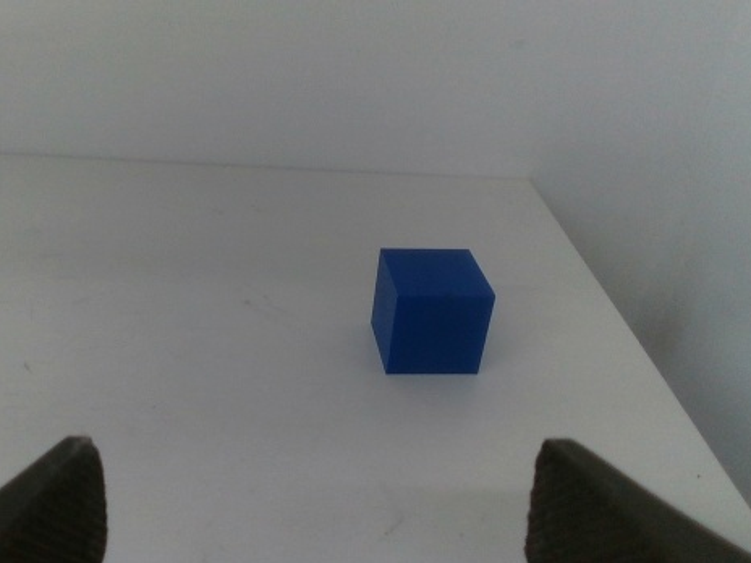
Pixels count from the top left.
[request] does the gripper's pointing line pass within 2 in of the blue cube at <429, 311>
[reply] Nope.
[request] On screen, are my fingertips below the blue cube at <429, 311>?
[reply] Yep.
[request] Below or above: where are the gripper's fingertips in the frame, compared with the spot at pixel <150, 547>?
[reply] Above.
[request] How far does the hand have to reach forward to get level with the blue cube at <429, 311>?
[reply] 25.4 cm.
